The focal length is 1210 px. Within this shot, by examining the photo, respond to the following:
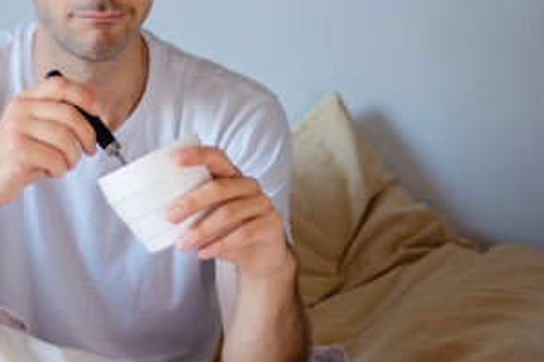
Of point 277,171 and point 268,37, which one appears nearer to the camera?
point 277,171

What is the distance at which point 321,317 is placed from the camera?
1989 mm

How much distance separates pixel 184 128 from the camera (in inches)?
63.0

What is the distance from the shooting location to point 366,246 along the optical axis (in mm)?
2096

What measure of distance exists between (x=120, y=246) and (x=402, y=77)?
0.78 meters

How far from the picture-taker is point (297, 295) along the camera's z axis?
147 cm

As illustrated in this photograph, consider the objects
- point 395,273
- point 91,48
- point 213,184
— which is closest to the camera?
point 213,184

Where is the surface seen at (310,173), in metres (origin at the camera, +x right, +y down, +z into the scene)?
(0.07, -0.01, 2.14)

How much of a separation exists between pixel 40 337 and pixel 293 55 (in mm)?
791

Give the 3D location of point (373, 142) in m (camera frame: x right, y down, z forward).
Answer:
(0.18, -0.07, 2.22)

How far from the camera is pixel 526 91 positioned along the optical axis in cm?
218

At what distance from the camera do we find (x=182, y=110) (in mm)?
1604

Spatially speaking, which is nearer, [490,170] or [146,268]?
[146,268]

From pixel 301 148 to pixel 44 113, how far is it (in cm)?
95

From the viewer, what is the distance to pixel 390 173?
7.24ft

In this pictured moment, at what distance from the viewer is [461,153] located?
221 cm

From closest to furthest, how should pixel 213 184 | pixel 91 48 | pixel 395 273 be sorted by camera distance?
pixel 213 184 → pixel 91 48 → pixel 395 273

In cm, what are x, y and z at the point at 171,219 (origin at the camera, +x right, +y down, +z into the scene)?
(-10, 4, 115)

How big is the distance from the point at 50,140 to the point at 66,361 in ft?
0.83

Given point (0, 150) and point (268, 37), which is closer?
point (0, 150)

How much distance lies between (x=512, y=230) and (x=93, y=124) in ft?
3.87

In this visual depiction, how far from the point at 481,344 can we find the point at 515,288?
181 millimetres

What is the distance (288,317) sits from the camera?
4.79ft
